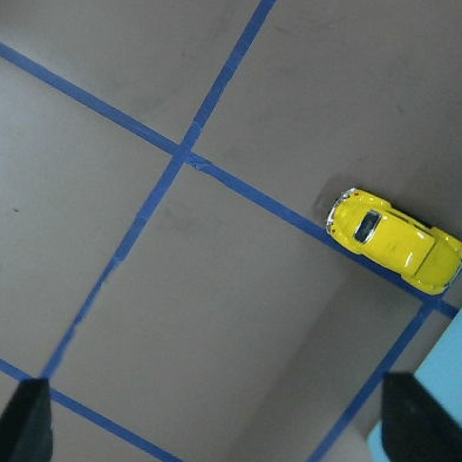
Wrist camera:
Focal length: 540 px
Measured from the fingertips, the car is 0.30 m away.
